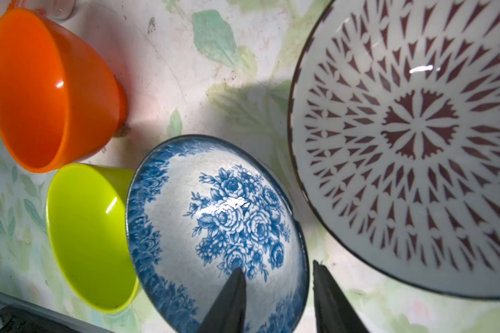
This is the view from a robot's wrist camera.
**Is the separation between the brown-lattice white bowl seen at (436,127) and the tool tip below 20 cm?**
Yes.

